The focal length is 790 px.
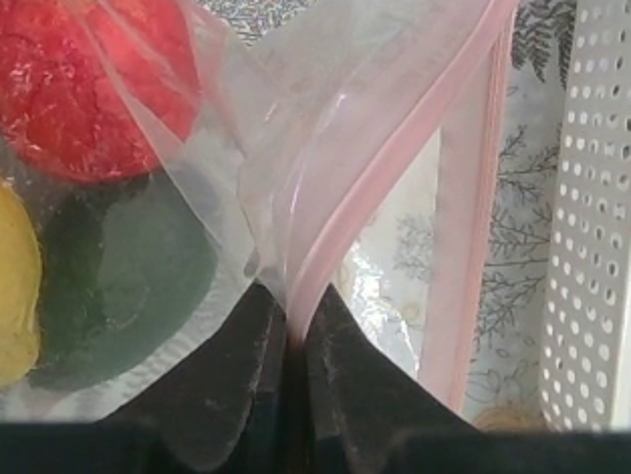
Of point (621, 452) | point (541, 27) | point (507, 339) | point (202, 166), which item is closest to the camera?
point (621, 452)

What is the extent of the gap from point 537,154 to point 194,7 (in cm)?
17.4

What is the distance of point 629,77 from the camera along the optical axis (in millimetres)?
295

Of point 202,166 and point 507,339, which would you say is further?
point 507,339

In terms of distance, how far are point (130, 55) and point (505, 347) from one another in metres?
0.24

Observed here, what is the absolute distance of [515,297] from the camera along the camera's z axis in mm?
384

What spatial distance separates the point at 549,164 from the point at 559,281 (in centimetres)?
5.6

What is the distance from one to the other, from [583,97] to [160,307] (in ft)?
0.65

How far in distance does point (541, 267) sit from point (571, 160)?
6.1 centimetres

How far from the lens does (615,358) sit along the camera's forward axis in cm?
30.2

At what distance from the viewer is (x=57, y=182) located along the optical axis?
0.26 m

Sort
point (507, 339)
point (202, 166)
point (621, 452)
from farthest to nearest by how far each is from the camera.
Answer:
point (507, 339), point (202, 166), point (621, 452)

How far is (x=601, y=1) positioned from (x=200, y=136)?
17.9 centimetres

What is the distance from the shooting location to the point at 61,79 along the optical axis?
23.9cm

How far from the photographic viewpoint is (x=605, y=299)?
1.020ft

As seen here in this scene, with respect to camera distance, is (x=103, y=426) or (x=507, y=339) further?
(x=507, y=339)

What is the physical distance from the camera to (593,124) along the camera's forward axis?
0.33 metres

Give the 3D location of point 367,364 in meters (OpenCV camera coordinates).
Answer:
(0.006, 0.015, 0.098)

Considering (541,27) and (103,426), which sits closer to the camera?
(103,426)

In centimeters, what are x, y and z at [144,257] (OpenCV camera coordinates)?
(-5.9, 0.7, 27.1)

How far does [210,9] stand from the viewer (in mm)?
307

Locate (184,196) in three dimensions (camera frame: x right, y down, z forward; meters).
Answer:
(-0.045, -0.014, 0.271)

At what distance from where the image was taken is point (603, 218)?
0.31 metres
